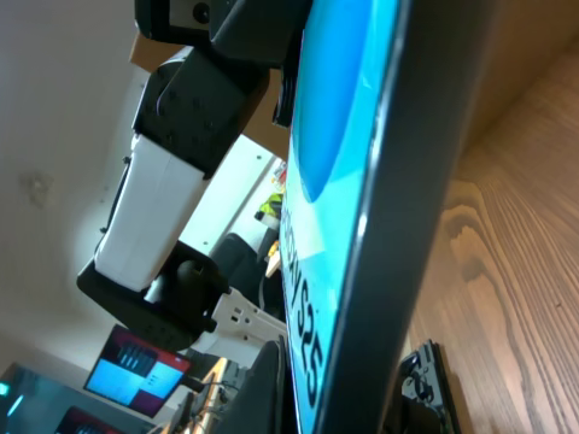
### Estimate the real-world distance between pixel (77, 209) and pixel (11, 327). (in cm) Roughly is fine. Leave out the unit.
168

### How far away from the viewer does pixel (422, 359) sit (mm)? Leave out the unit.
609

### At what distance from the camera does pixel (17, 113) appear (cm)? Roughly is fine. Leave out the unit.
304

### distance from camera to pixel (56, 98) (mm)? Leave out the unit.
2955

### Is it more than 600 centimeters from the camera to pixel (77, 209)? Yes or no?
No.

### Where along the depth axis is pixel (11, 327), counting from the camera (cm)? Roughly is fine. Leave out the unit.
401

